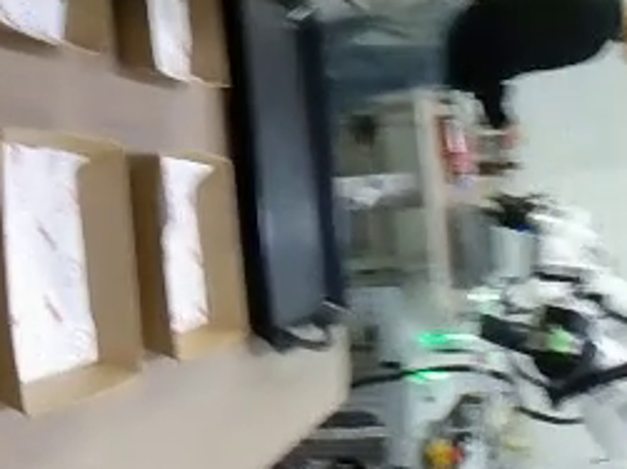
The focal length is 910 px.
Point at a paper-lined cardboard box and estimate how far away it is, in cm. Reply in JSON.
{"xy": [16, 265], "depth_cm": 47.7}
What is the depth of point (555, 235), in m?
2.709
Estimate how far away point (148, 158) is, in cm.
62.0
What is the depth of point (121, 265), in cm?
55.5
